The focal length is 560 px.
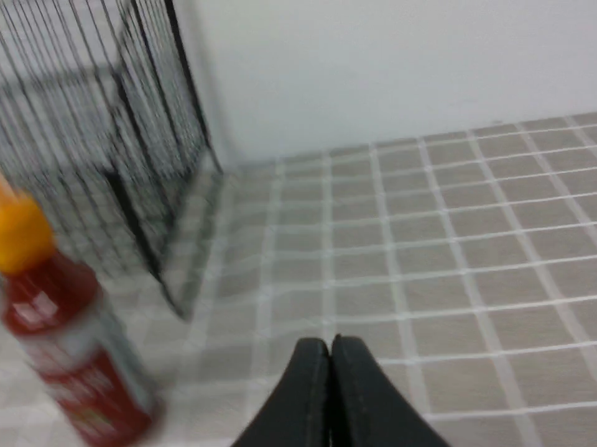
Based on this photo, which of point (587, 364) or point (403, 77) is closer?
point (587, 364)

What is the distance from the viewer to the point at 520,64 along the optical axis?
21.28 inches

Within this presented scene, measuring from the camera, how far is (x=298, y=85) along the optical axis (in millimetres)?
555

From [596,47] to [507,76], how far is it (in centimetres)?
8.2

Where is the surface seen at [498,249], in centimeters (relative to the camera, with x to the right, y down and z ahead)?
(14.7, 1.9, 41.4)

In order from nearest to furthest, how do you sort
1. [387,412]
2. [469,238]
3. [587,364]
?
[387,412] < [587,364] < [469,238]

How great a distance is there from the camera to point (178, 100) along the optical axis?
21.06 inches

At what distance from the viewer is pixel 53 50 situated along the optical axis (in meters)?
0.539

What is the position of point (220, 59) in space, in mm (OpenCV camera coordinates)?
(-75, -157, 542)

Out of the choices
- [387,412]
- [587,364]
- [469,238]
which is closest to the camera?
[387,412]

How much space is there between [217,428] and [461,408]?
0.138 metres

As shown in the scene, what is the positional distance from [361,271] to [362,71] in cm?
22.4

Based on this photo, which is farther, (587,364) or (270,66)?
(270,66)

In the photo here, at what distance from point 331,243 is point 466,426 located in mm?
192

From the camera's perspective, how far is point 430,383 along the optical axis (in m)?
0.325

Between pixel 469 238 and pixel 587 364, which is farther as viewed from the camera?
pixel 469 238

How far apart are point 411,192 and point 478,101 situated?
14.0cm

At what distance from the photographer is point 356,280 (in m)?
0.410

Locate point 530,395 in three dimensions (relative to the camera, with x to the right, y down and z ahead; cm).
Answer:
(3.8, 2.8, 9.1)

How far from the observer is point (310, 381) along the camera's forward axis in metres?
0.088

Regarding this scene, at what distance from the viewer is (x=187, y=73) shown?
540 mm

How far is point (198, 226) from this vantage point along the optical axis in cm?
50.3

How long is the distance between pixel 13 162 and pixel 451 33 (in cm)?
46.8
